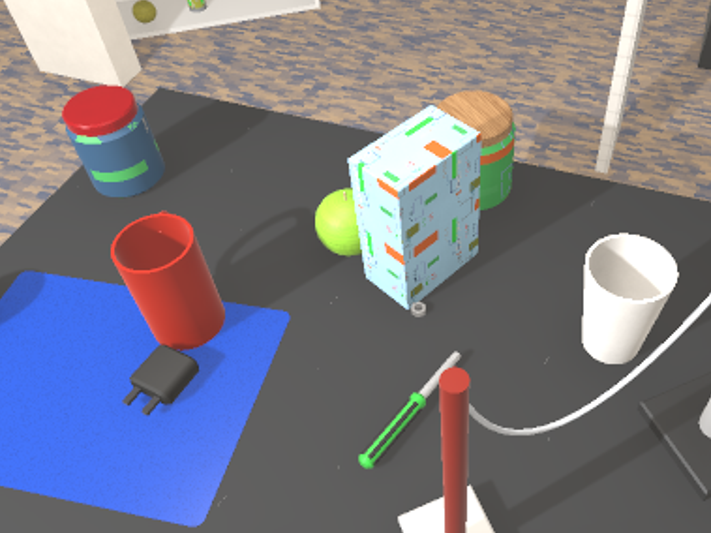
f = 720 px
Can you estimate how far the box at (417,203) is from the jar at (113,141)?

About 36.3 cm.

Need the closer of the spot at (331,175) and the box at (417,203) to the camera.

I'd say the box at (417,203).

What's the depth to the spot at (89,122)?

Its depth is about 77.4 cm.

